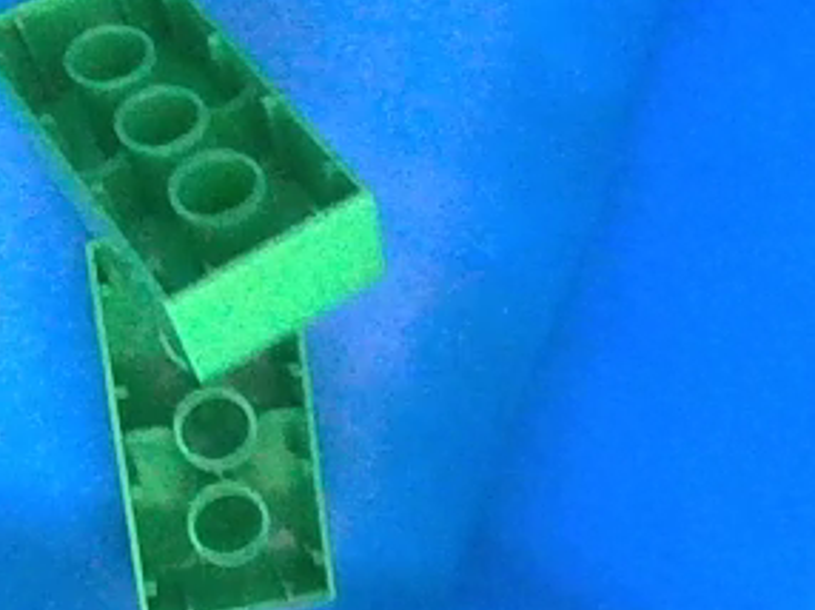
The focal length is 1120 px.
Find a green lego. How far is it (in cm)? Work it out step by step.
Location: (195, 166)
Opposite edges: (86, 215), (270, 84)
Span in the image = √((270 - 86)² + (215 - 84)²) = 226 px
True span ≈ 3.2 cm
Depth = focal length · true span / span in the image = 1120 · 3.2 / 226 = 15.9 cm
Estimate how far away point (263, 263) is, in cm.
14.8
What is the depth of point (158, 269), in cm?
15.1
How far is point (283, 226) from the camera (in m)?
0.157
